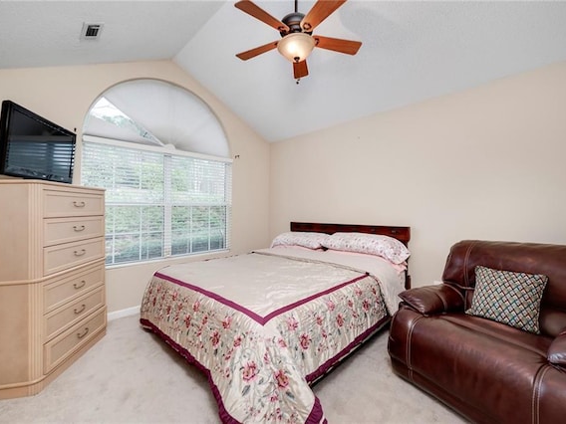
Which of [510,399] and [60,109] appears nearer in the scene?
[510,399]

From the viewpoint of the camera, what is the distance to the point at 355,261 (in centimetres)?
258

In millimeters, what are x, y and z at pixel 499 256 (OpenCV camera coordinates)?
(1650, 336, 1856)

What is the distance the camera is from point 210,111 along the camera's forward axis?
12.9 feet

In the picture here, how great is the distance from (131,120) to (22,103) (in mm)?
966

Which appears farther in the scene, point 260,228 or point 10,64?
point 260,228

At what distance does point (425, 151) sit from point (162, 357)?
3307 mm

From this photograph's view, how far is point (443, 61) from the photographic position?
2.33 m

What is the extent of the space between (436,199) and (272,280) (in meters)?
2.02

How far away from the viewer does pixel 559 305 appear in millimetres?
1551

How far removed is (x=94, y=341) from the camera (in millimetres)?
2442

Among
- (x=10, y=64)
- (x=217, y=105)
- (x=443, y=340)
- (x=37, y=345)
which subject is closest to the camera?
(x=443, y=340)

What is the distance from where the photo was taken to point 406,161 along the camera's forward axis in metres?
2.97

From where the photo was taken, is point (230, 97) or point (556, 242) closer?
point (556, 242)

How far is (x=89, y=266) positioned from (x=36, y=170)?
0.89m

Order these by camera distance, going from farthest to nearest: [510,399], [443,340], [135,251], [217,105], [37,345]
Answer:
[217,105] > [135,251] > [37,345] > [443,340] > [510,399]

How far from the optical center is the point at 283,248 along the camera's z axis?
352 cm

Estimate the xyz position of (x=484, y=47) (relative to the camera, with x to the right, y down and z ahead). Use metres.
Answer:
(1.74, -1.42, 2.11)

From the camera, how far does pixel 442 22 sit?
2.04m

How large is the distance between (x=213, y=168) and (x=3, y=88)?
7.13 ft

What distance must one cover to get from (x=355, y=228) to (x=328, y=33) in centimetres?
224

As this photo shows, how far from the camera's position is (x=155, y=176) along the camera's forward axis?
11.3 feet

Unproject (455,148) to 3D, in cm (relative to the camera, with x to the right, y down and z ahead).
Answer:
(182, -67, 260)
